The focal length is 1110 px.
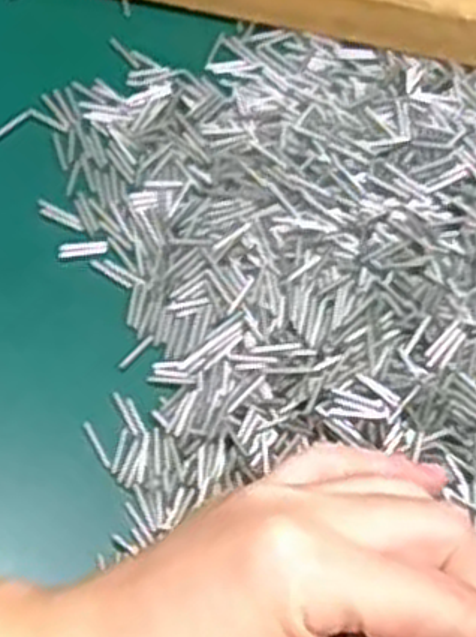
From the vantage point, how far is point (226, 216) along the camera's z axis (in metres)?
0.410

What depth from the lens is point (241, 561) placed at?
25.7 centimetres

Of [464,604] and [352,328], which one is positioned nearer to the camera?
[464,604]

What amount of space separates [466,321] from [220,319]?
85 millimetres

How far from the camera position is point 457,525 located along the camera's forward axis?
27.9 centimetres

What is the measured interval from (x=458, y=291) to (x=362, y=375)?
54 millimetres

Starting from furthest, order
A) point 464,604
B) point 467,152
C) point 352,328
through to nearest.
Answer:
point 467,152
point 352,328
point 464,604

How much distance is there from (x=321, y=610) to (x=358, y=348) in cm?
13.9

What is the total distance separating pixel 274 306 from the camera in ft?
1.275

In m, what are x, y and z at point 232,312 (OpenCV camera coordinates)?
(-0.002, -0.002, 0.390)

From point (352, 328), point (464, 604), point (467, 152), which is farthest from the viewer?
point (467, 152)

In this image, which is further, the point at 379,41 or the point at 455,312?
the point at 379,41

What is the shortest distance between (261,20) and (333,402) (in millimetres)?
179

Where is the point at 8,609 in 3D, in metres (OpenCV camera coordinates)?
(-0.058, 0.074, 0.278)

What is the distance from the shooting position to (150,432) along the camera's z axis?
36.8cm

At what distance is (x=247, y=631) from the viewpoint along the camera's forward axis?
9.95 inches

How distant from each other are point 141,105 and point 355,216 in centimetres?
9.6

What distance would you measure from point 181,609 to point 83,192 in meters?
0.197

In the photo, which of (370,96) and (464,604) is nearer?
(464,604)

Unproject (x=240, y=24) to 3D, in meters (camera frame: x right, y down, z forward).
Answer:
(0.001, -0.121, 0.463)

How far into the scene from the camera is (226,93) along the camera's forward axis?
443 mm

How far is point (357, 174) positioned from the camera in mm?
422

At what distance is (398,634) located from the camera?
0.843 feet
